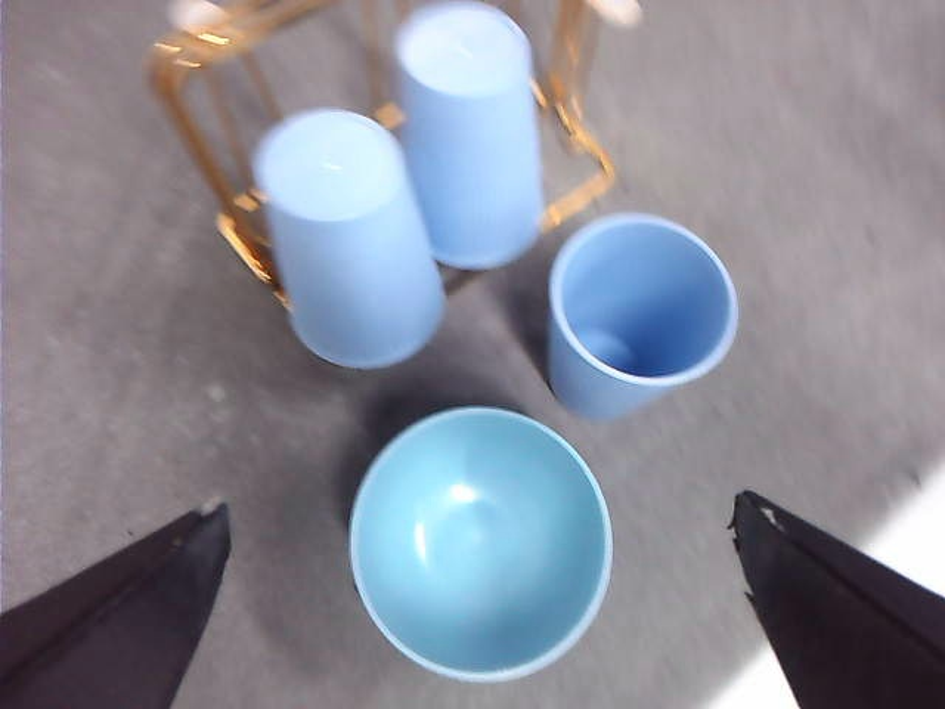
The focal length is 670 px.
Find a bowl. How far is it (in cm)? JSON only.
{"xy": [480, 523], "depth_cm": 36.0}
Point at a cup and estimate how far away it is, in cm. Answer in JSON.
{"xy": [644, 303], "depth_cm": 36.8}
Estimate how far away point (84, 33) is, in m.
0.479
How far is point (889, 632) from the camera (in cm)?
8.0
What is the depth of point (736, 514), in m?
0.122
